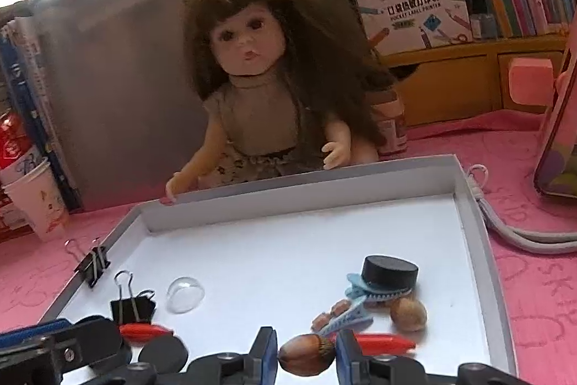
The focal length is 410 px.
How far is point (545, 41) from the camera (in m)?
0.366
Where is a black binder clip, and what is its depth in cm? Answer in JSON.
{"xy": [136, 309], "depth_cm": 27.8}
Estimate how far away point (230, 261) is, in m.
0.321
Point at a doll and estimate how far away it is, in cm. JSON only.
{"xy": [283, 68], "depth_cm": 35.2}
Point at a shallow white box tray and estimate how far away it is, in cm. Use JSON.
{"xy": [271, 249], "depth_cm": 32.0}
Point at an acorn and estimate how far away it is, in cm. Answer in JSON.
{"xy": [308, 354], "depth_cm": 13.8}
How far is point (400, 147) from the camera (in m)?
0.406
